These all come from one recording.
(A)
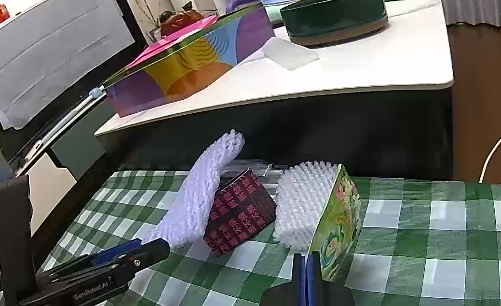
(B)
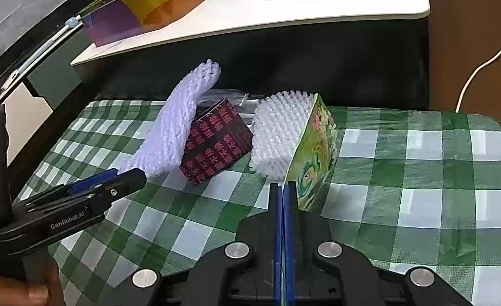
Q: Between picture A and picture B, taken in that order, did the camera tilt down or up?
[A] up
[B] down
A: B
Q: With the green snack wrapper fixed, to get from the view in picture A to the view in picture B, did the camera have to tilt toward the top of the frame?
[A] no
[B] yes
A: A
